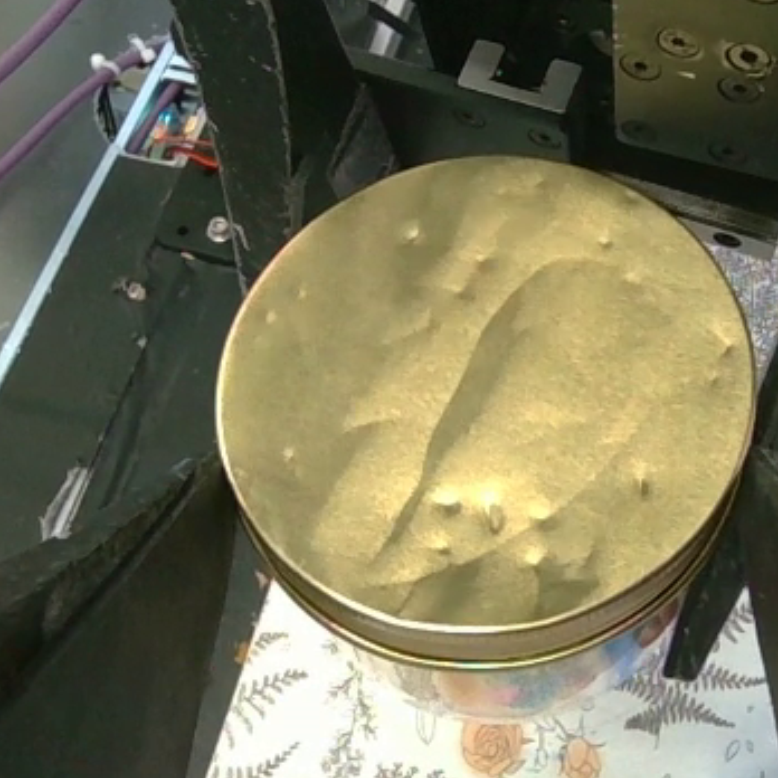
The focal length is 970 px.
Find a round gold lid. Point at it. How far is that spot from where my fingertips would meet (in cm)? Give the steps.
Where the fingertips would meet: pixel (484, 474), depth ~ 14.9 cm
Round gold lid: pixel (484, 376), depth ~ 14.4 cm
Forward = object depth - fingertip depth = 14.4 - 14.9 = -0.5 cm
Right of the fingertips ~ 0.0 cm
Down from the fingertips ~ -1.5 cm
Total distance = sqrt(forward**2 + right**2 + down**2) = sqrt((-0.5)**2 + 0.0**2 + (-1.5)**2) = 1.6 cm
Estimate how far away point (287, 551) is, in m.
0.133
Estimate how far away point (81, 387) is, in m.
0.478
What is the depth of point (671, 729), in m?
0.431
